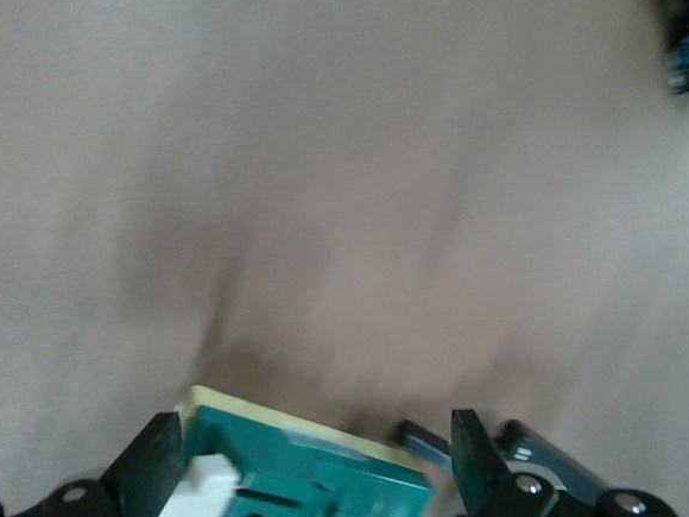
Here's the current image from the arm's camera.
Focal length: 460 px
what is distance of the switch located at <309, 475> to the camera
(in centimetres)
approximately 17.7 centimetres
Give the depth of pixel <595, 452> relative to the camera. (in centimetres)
approximately 29.8 centimetres
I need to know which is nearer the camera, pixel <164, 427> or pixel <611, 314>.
pixel <164, 427>
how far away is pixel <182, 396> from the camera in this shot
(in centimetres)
approximately 19.4 centimetres
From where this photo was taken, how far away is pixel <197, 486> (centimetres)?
approximately 15.1 centimetres
